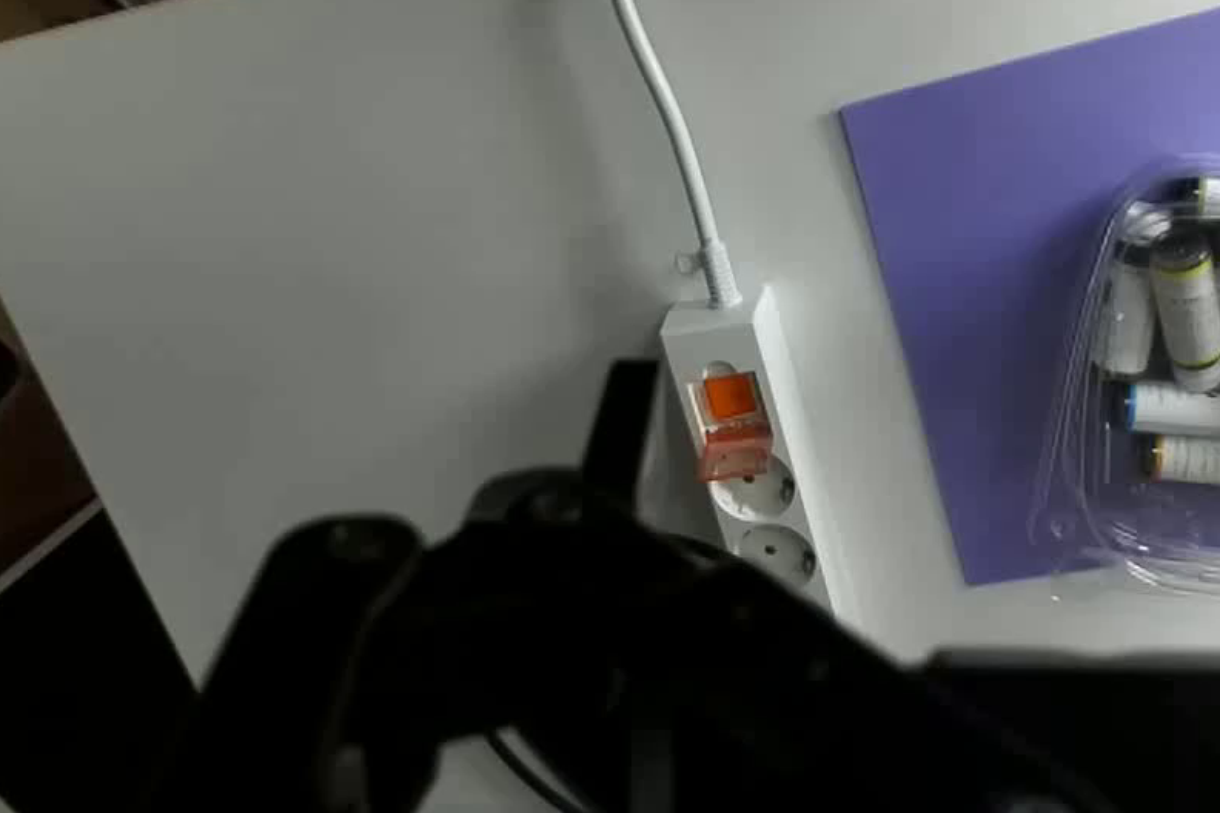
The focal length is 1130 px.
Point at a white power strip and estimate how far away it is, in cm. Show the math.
Pixel: (730, 364)
Edge pixels: (703, 477), (810, 448)
Span in pixels = sqrt((810 - 703)**2 + (477 - 448)**2) = 111 px
Physical span ~ 5.3 cm
Depth = focal length * physical span / span in pixels = 1130 * 5.3 / 111 = 54.0 cm
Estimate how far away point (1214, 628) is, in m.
0.572
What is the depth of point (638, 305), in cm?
56.0
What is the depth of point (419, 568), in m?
0.109
